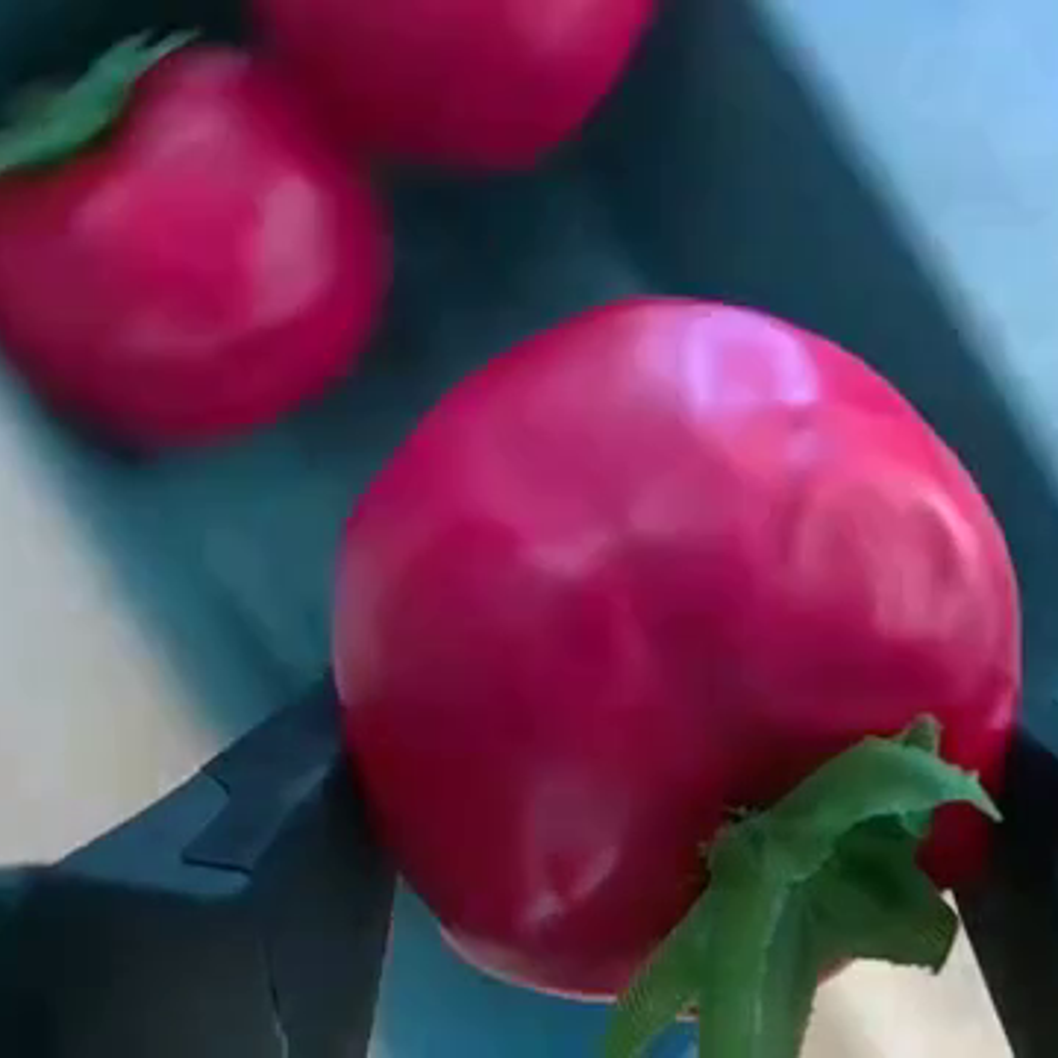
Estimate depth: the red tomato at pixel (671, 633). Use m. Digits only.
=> 0.071
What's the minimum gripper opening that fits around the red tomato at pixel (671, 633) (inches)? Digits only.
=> 2.2
